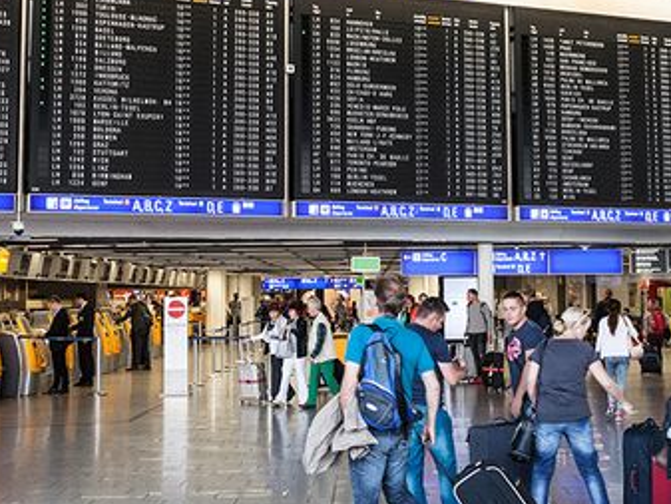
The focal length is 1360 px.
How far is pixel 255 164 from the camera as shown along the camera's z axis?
56.1ft

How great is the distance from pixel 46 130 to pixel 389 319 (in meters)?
9.64

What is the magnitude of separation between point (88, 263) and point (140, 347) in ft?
10.9

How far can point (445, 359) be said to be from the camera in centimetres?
972

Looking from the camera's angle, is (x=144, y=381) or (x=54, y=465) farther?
(x=144, y=381)

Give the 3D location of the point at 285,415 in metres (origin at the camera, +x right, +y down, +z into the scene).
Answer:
(-0.65, 2.14, 18.37)

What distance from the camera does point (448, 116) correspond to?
18334 millimetres

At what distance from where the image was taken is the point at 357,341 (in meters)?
7.18

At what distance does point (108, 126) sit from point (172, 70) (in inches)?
42.3

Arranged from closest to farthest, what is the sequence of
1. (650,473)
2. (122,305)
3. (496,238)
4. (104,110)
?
1. (650,473)
2. (104,110)
3. (496,238)
4. (122,305)

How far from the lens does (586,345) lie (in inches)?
334

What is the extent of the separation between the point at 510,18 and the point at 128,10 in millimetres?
5503

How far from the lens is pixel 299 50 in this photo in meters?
17.4

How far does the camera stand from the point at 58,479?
464 inches

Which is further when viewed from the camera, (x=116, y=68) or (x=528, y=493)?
(x=116, y=68)

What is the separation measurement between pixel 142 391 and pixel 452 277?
617 cm

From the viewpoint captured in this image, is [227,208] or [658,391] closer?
[227,208]

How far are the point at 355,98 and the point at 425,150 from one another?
1.20 m

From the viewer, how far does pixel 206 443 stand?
14724 millimetres

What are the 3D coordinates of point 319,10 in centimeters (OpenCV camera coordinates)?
(-21, -314, 1761)

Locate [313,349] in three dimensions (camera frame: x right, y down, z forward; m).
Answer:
(-0.29, 1.31, 18.70)

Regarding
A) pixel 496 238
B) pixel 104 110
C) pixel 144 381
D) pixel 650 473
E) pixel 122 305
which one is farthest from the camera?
pixel 122 305

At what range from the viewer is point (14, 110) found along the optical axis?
16.0m
